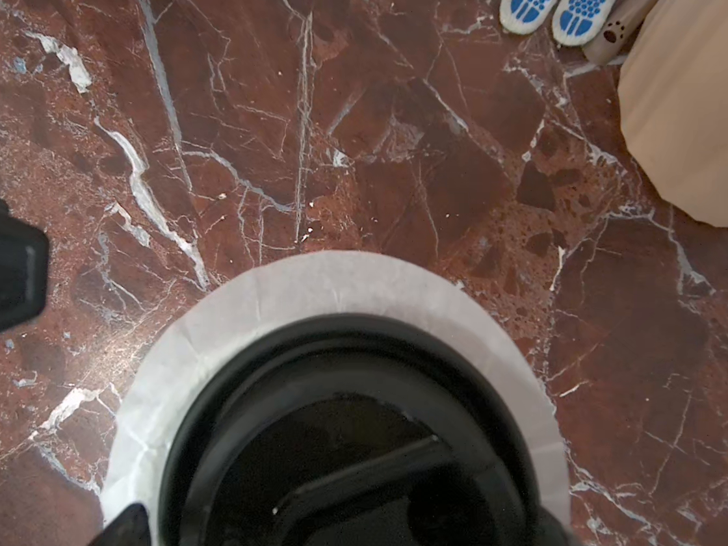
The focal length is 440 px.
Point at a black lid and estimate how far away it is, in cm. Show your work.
Location: (346, 509)
Opposite edges: (163, 489), (533, 485)
Apparent size = sqrt((533 - 163)^2 + (489 - 485)^2) = 370 px
Real size: about 8.2 cm
Depth = focal length * real size / apparent size = 440 * 8.2 / 370 = 9.8 cm
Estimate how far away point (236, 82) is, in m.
0.287
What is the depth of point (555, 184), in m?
0.282
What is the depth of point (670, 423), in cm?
27.7
